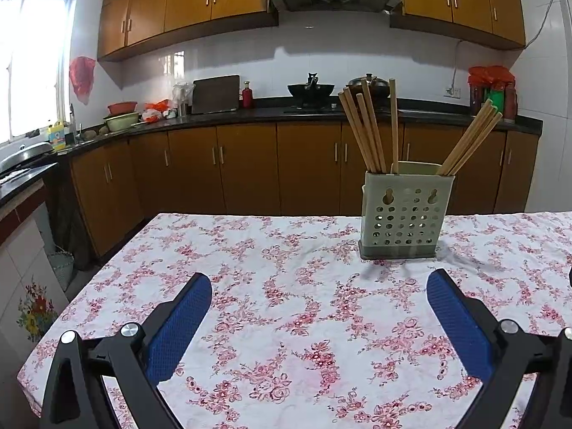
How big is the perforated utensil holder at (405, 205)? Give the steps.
Physical size ≈ 15.6 cm
Edge pixels: (402, 258), (410, 161)
Apparent size = √((410 − 402)² + (258 − 161)²) = 97 px
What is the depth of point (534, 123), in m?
1.459
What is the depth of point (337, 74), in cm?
186.0
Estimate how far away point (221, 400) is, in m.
0.176
